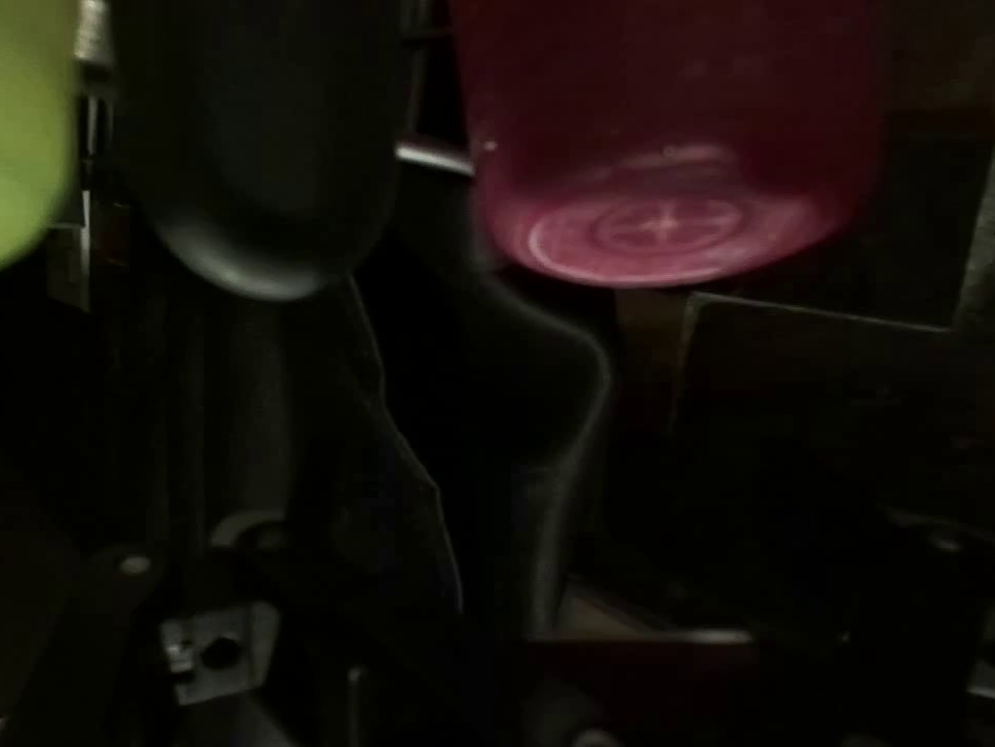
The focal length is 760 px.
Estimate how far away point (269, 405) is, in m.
0.29
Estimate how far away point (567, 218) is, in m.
0.11
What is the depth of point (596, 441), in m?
0.23
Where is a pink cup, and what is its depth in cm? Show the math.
Location: (669, 146)
Opposite edges: (470, 144), (882, 144)
Apparent span = 882 - 470 = 412 px
Real span ≈ 5.7 cm
Distance = focal length × real span / apparent span = 760 × 5.7 / 412 = 10.5 cm
